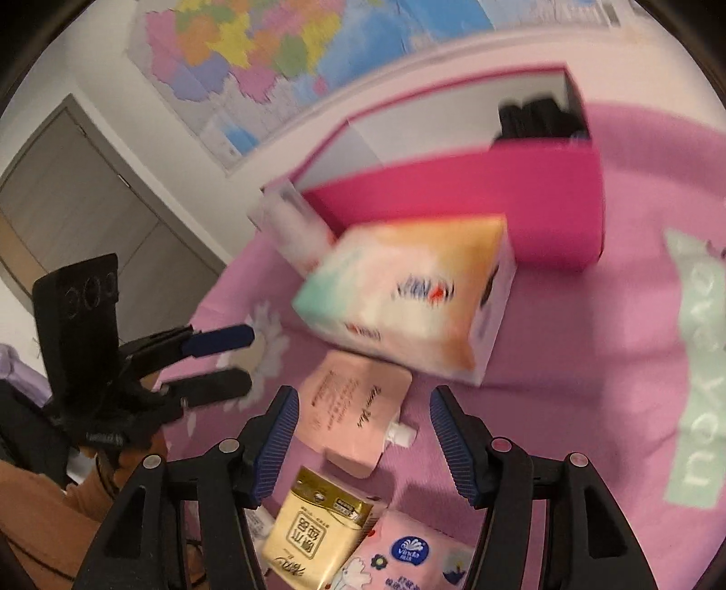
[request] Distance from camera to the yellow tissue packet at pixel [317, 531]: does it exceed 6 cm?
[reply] Yes
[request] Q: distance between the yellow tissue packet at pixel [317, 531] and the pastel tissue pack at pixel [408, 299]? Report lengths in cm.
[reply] 13.0 cm
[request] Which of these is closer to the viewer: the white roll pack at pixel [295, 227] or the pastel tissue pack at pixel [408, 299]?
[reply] The pastel tissue pack
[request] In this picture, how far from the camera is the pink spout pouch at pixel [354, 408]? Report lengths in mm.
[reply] 165 mm
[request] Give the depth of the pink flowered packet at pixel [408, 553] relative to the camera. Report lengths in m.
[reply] 0.085 m
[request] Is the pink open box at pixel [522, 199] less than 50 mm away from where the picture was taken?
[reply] No
